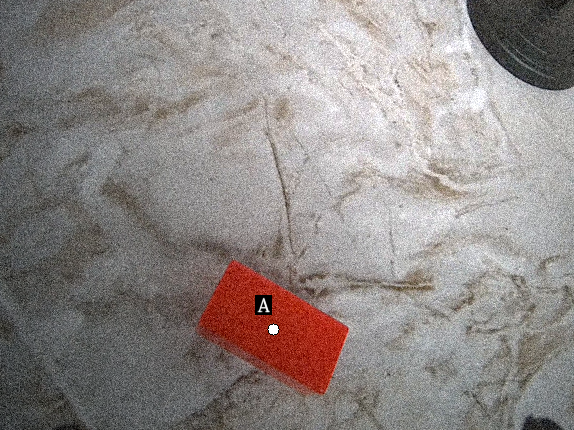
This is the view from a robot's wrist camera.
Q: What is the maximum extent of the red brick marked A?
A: That's around 6.0 cm.
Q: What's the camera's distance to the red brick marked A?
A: About 18.8 cm.
